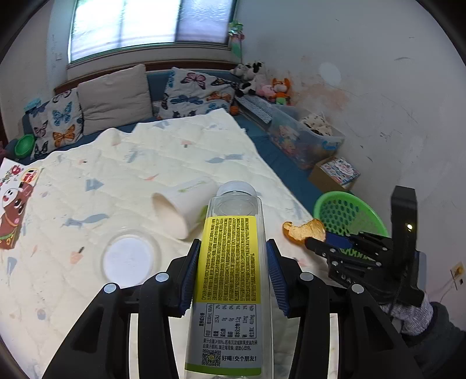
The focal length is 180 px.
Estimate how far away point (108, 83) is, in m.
0.901
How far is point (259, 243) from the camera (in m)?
0.106
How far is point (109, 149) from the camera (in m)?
0.359
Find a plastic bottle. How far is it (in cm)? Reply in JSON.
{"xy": [220, 336], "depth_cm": 6.3}
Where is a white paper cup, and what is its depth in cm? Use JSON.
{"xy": [180, 205], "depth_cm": 20.6}
